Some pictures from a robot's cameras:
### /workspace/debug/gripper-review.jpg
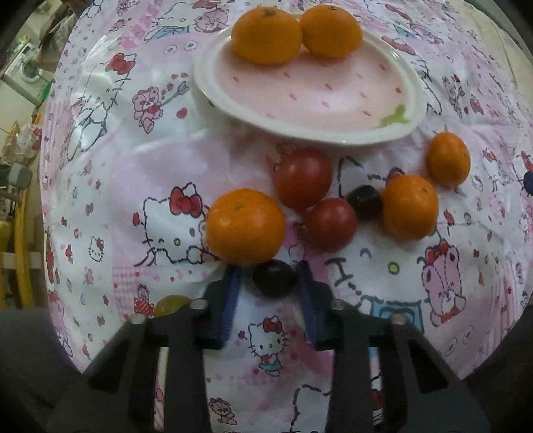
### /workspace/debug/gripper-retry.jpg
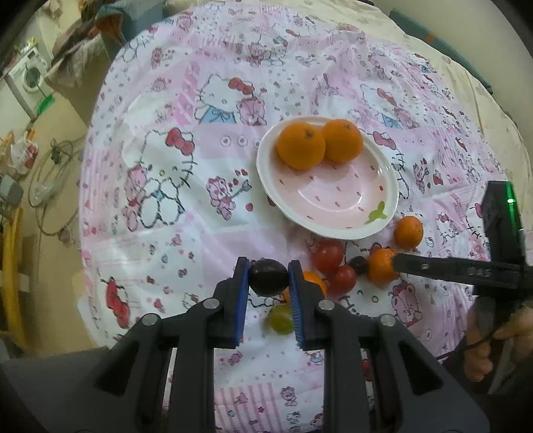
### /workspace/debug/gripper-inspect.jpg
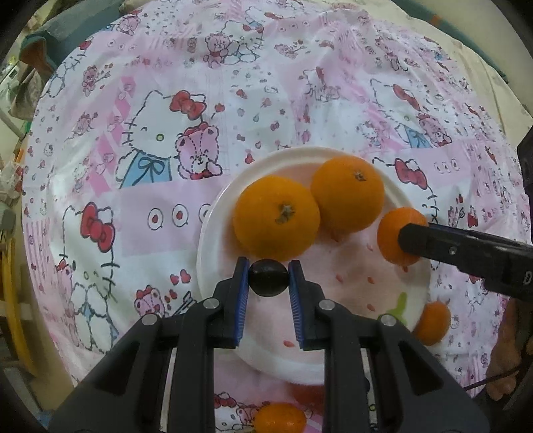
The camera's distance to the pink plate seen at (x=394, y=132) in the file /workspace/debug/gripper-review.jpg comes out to four inches.
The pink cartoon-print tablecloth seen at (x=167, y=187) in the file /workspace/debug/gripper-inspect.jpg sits six inches from the camera.
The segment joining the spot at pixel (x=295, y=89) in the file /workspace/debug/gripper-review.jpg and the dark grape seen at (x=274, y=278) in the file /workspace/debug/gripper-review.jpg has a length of six inches.
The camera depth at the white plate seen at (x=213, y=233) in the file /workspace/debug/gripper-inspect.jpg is six inches.
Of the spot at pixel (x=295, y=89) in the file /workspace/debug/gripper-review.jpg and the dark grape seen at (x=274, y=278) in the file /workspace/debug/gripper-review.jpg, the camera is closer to the dark grape seen at (x=274, y=278) in the file /workspace/debug/gripper-review.jpg.
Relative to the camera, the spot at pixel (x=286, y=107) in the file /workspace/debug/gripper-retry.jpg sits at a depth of twelve inches.
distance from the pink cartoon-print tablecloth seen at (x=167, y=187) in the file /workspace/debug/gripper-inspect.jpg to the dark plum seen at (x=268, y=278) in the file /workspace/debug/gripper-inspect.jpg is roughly five inches
